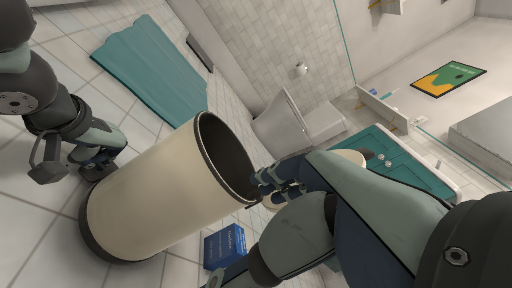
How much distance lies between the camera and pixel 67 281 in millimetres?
258

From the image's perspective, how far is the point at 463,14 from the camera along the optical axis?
2013mm

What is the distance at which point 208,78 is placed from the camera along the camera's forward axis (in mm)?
1448

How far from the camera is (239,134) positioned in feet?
4.558

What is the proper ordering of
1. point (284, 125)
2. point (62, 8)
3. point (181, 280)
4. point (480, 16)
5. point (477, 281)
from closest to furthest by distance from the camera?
point (477, 281) < point (181, 280) < point (62, 8) < point (284, 125) < point (480, 16)

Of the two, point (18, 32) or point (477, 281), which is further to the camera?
point (18, 32)

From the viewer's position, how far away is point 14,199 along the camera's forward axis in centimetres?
25.5

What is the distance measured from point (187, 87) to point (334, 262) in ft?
4.180

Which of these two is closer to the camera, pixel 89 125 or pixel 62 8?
pixel 89 125

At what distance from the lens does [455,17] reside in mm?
2018

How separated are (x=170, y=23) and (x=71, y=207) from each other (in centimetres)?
140.1

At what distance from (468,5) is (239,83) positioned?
2425mm

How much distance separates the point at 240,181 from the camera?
1.305 ft

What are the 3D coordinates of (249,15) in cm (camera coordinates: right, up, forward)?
(-5.6, 110.8, 169.1)

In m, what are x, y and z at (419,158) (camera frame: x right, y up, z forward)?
(0.863, -0.077, 1.035)

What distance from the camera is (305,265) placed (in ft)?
0.245

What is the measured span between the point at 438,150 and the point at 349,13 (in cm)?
139.8

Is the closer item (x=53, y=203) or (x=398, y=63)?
(x=53, y=203)

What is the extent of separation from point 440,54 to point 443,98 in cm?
64.4

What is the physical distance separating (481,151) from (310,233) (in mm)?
1787

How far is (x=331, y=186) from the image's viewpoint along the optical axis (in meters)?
0.081

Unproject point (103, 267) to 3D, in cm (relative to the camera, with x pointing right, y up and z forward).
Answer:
(-23.3, -18.9, 30.0)

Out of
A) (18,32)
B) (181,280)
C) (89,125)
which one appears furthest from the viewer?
(181,280)
